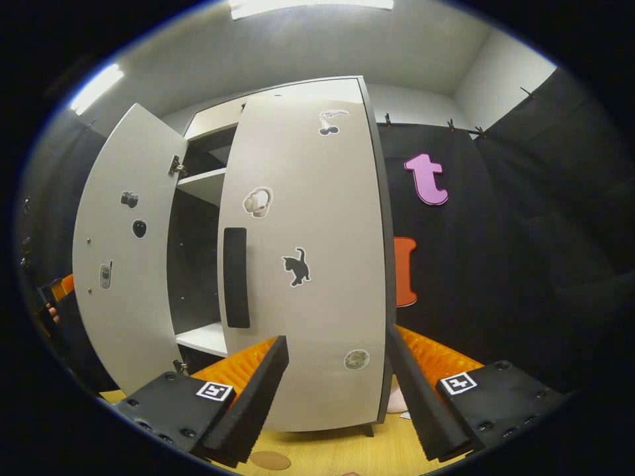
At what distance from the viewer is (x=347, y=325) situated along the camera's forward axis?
0.310m

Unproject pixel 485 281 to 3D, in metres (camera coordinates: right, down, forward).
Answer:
(0.754, 0.218, 0.716)

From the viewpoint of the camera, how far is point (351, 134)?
14.75 inches

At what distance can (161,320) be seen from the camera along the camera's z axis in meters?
0.379

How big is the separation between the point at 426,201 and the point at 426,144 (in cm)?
37.6

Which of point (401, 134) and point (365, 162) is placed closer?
point (365, 162)

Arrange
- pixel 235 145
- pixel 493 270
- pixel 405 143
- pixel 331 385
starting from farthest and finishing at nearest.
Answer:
1. pixel 405 143
2. pixel 493 270
3. pixel 235 145
4. pixel 331 385

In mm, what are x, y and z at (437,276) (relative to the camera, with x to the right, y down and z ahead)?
(506, 181, 778)

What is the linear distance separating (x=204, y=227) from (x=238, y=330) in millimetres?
429

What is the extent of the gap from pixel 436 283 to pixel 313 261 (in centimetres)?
69.0

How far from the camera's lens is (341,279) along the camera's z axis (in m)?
0.327

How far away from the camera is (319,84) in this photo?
0.431 meters

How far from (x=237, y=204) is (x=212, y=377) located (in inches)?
14.05

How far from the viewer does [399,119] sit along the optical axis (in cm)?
122.2

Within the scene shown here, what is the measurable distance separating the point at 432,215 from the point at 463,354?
0.768 meters

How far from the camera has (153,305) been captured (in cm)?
36.4

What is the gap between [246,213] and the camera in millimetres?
378

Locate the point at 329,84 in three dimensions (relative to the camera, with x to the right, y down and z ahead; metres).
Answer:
(0.025, -0.466, 0.425)

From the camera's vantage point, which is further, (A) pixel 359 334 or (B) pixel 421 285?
(B) pixel 421 285

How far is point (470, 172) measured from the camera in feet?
2.665

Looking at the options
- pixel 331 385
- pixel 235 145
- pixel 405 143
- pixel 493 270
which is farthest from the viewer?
pixel 405 143

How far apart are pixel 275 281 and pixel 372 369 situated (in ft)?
0.799
